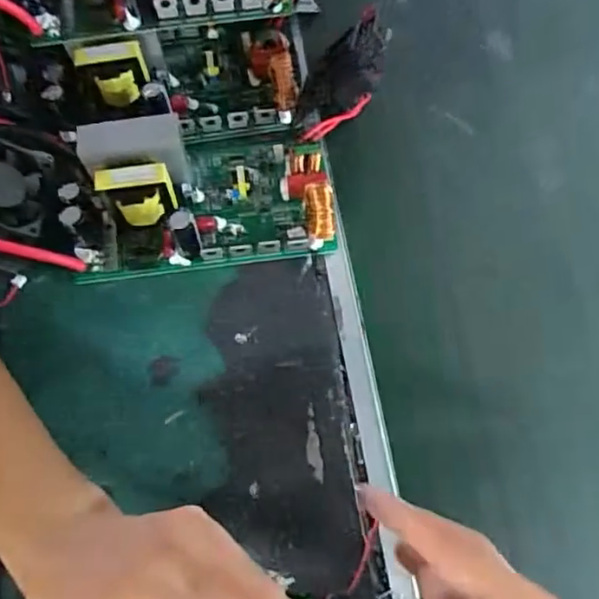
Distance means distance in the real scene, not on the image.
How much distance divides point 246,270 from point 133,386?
4.45 inches

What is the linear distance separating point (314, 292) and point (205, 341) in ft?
0.272

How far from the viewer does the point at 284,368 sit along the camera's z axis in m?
0.378

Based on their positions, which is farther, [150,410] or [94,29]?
[94,29]

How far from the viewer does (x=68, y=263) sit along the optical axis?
1.283 feet

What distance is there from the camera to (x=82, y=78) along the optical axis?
42.7cm

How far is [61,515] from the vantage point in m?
0.255

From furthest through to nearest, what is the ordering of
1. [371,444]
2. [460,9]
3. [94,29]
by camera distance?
[460,9], [94,29], [371,444]

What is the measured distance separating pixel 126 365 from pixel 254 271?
0.111 m

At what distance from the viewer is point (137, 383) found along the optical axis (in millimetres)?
377

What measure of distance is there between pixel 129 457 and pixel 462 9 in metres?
0.503

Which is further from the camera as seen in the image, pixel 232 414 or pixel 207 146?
pixel 207 146

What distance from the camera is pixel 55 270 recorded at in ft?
1.319

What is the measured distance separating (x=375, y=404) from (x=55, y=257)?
0.783 feet

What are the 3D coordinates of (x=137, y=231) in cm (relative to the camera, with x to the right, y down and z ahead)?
(-11.7, -4.9, 40.6)

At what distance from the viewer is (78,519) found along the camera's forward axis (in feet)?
0.828

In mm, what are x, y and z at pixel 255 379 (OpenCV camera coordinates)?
(-30, 54, 376)

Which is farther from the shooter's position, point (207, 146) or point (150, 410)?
point (207, 146)

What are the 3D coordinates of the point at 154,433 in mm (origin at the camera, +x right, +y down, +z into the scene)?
(-95, 88, 360)

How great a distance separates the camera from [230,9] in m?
0.410

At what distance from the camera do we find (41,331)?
1.271 feet

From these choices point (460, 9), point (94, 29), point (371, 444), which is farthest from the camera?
point (460, 9)

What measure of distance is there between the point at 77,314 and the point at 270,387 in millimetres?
148
